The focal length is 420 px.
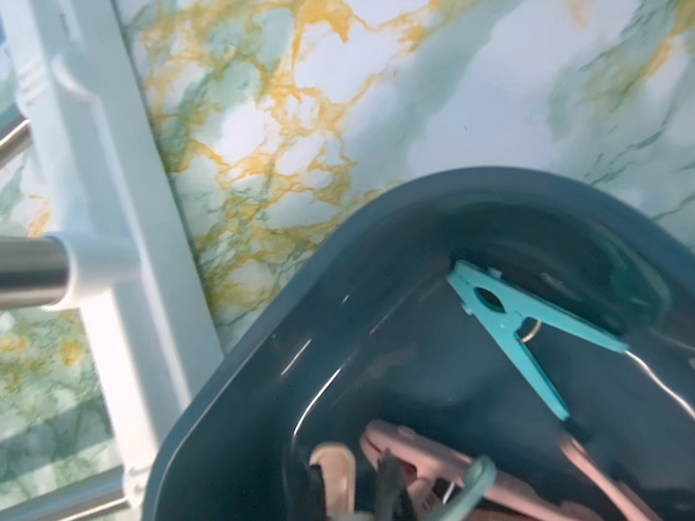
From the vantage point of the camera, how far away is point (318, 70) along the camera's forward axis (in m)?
0.17

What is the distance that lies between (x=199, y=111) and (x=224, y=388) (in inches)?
4.92

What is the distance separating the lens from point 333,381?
16.3cm

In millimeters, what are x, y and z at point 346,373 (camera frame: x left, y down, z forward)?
(0, 40, 162)

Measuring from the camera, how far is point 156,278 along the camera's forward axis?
0.15 meters

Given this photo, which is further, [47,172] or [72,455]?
[72,455]

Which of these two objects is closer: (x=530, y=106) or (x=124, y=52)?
(x=530, y=106)

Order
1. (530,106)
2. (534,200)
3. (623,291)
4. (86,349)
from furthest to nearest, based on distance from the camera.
(86,349)
(530,106)
(623,291)
(534,200)

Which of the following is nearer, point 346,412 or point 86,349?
point 346,412

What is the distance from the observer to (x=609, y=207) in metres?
0.08

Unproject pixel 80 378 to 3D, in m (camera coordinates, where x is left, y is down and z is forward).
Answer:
(0.139, 0.057, 0.212)

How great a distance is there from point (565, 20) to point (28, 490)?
0.33 metres

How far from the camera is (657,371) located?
0.13 m

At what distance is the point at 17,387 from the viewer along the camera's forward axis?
22.8 cm

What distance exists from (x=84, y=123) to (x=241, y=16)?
0.08 meters

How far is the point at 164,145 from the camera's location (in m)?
0.19

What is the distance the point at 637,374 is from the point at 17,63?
24.3 centimetres

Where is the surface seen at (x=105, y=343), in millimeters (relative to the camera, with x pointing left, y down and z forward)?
(87, 27, 147)

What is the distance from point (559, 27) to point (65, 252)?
180 millimetres

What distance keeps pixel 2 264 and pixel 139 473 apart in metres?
0.08

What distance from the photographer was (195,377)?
0.15 meters

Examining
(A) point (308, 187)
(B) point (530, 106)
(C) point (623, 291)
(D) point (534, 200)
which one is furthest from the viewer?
(A) point (308, 187)

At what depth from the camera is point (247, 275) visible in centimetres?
17.7
